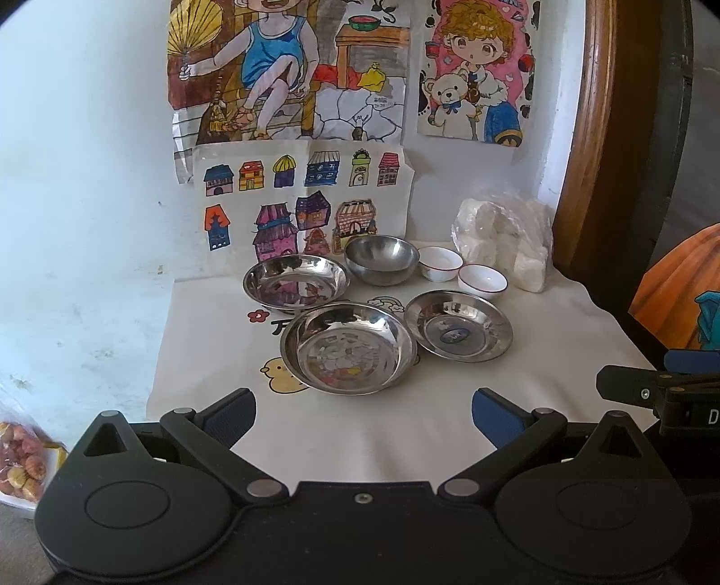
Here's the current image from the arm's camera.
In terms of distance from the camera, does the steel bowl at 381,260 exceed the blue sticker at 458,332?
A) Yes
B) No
A
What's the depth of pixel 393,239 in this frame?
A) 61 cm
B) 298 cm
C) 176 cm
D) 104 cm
A
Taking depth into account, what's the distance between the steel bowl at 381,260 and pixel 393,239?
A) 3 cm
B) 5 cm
B
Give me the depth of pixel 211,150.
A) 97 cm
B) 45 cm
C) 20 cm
B
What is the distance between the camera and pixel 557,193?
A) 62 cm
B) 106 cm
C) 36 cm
A
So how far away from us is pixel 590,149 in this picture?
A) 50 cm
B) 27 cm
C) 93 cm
A
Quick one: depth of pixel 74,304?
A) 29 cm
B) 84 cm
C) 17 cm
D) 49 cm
D
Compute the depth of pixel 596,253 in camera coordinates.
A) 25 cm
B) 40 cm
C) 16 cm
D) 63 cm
D
